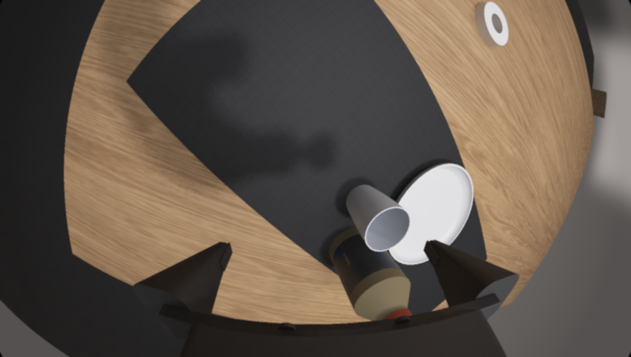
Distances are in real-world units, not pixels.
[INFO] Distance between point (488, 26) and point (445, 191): 252 mm
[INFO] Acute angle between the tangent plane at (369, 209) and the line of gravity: 3 degrees
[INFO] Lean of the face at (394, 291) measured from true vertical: 36 degrees
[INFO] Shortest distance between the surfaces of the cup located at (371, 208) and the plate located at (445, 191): 16 mm
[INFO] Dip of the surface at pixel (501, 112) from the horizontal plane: 0 degrees
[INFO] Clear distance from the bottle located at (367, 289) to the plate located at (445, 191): 10 mm
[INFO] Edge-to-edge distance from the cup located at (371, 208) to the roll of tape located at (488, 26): 277 mm
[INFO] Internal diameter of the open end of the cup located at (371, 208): 47 mm
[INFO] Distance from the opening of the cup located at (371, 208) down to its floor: 62 mm
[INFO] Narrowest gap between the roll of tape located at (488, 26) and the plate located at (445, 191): 196 mm
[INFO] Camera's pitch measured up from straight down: 25 degrees
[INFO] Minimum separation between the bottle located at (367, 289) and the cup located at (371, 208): 12 mm
